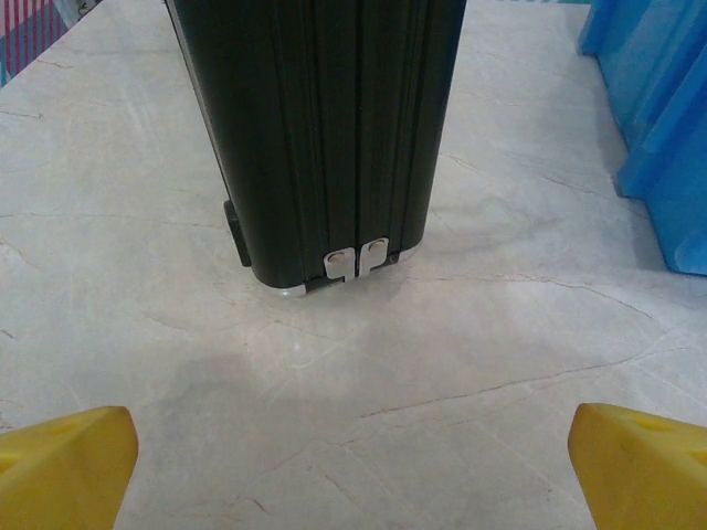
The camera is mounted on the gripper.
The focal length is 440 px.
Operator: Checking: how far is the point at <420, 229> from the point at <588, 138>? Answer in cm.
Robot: 14.1 cm
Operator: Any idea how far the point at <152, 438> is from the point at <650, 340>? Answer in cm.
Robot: 17.8 cm
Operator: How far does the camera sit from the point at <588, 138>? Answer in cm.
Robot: 23.2 cm
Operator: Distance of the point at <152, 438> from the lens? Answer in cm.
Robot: 14.0 cm
